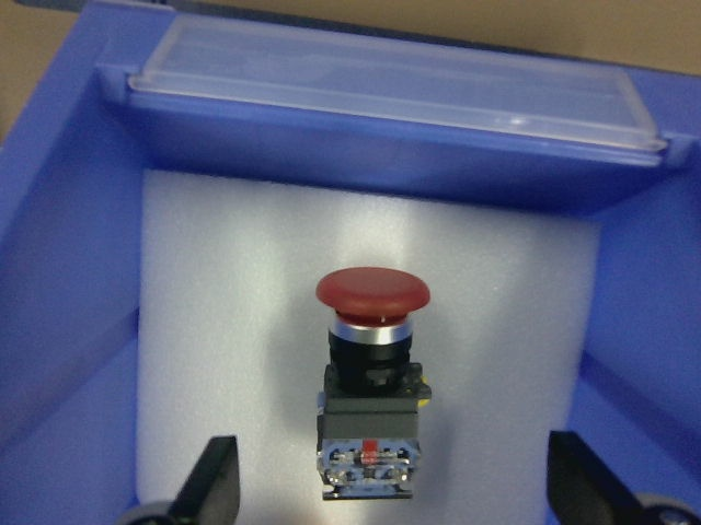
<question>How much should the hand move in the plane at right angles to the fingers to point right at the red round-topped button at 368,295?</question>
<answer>7 mm to the left and 46 mm up, roughly.</answer>
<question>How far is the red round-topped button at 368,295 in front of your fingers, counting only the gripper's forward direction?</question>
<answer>9 mm along the approach axis.</answer>
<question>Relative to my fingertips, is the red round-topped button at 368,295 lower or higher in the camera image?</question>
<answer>In the camera image, the red round-topped button at 368,295 appears higher than the fingertips.</answer>
